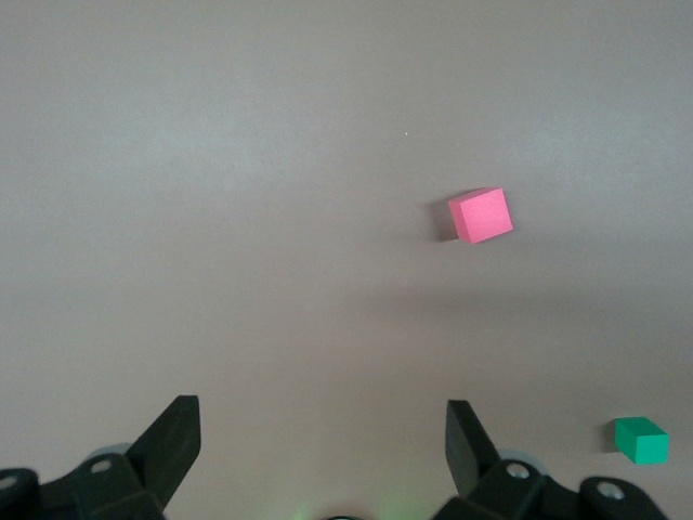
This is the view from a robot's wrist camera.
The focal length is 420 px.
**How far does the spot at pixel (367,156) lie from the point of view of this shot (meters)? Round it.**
0.60 meters

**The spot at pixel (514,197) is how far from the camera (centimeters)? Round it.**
62 centimeters

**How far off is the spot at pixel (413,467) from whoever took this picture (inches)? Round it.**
27 inches

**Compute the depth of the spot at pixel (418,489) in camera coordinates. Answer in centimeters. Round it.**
70 centimeters

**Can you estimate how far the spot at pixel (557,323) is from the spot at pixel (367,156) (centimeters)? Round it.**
39 centimeters

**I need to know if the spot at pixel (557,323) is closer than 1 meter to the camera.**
yes

